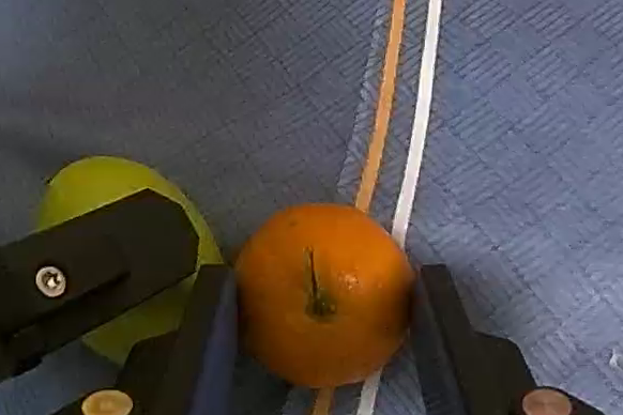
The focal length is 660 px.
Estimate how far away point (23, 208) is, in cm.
17.4
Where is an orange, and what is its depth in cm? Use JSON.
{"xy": [322, 280], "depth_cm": 11.8}
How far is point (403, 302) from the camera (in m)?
0.12
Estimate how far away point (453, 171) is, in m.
0.15
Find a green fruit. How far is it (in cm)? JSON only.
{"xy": [85, 184], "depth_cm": 13.6}
